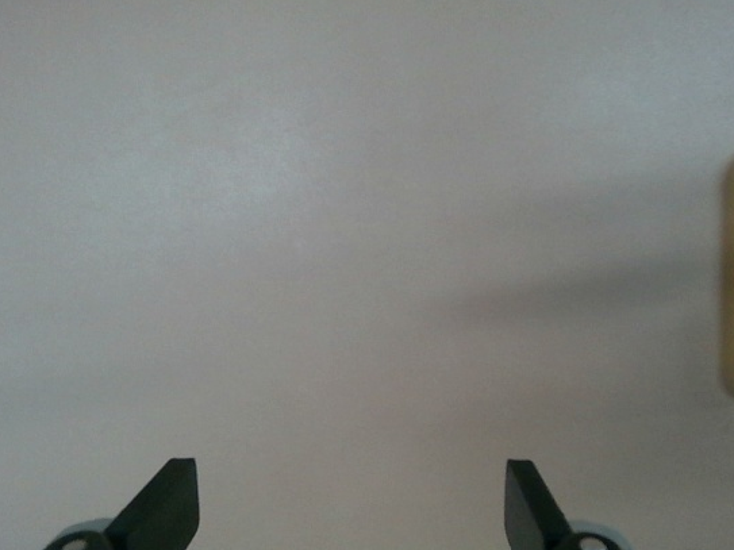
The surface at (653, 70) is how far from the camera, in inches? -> The depth is 18.8 inches.
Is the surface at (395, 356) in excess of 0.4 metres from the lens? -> Yes
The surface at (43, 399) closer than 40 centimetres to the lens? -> No
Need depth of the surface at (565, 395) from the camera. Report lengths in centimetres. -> Estimated at 53.0 centimetres.
